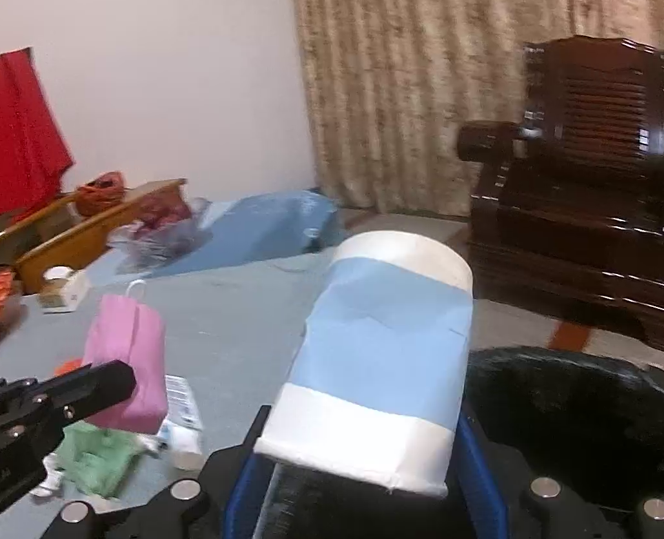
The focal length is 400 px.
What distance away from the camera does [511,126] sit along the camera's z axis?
129.9 centimetres

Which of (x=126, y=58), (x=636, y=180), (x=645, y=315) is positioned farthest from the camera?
(x=126, y=58)

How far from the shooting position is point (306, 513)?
0.227 m

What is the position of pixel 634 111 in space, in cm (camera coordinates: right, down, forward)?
(120.1, -69.4, 117.3)

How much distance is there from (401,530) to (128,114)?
2060 millimetres

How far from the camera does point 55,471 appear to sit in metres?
0.292

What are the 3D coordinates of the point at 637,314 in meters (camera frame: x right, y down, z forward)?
(0.920, 0.112, 0.935)

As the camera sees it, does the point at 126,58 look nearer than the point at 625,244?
No

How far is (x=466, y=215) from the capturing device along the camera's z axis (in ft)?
7.231

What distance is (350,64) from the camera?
7.448ft

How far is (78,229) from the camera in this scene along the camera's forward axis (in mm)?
1330

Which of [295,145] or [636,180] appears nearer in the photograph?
[636,180]

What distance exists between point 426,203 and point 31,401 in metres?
2.379

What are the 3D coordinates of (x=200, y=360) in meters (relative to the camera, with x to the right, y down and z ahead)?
(-0.159, 0.106, 0.449)

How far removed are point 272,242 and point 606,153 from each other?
54.44 inches

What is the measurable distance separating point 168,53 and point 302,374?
226.3 cm

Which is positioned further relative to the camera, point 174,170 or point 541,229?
point 174,170

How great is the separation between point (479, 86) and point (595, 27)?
28.69 inches

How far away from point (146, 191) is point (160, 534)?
182.0cm

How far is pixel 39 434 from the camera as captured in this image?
0.098m

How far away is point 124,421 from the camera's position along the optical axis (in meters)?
0.153

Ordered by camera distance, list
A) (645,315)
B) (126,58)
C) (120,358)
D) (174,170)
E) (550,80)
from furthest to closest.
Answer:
(174,170), (126,58), (550,80), (645,315), (120,358)

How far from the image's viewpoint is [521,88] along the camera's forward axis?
1649 millimetres
